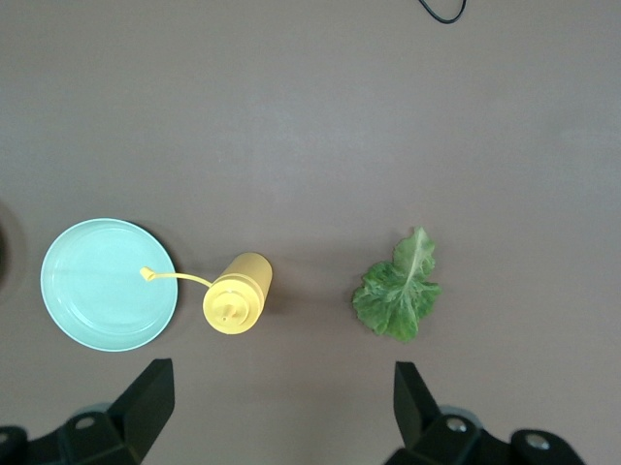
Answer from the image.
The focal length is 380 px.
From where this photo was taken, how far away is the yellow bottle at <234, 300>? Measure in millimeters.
396 millimeters.
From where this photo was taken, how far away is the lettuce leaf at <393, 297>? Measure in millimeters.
547 millimeters.
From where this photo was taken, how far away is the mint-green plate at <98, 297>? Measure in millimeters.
560 millimeters.
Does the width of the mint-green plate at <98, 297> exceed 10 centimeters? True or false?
True.
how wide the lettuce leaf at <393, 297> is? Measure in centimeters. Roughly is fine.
10 centimeters.
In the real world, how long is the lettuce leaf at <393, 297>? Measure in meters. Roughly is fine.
0.16 meters.
